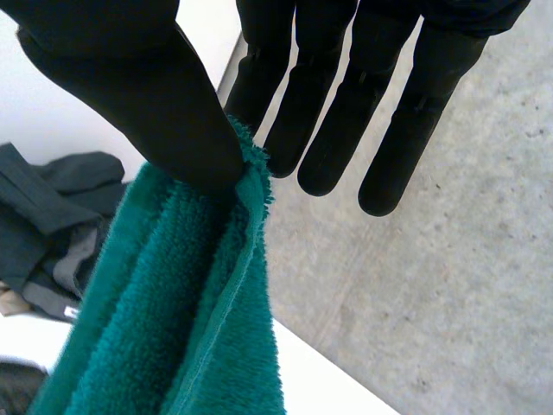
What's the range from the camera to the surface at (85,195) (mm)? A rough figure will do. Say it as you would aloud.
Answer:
Six hundred sixty-one millimetres.
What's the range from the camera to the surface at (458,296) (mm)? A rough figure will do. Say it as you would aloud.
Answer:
Six hundred nineteen millimetres.
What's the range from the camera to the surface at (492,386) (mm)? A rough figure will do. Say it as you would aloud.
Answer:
Five hundred seventy-eight millimetres.
